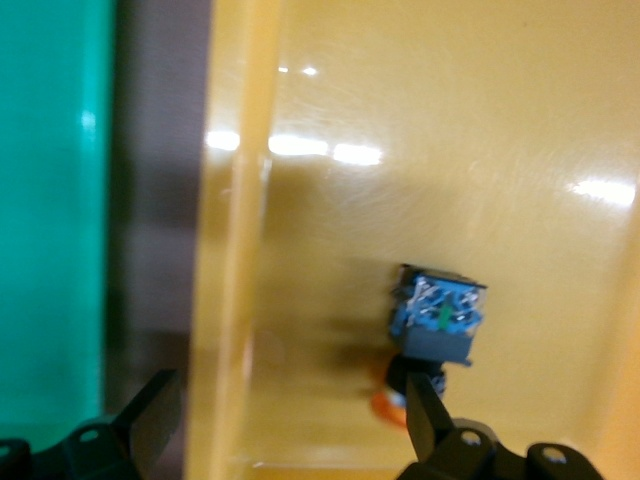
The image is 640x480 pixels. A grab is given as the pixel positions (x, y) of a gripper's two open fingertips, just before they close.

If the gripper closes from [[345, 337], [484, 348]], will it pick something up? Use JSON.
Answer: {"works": true}

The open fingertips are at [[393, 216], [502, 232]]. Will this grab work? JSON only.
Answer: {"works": false, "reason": "misses"}

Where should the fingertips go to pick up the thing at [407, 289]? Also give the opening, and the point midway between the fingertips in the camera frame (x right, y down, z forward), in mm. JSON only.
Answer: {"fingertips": [[353, 342], [485, 324]], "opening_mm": 71, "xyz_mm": [51, 48, 200]}

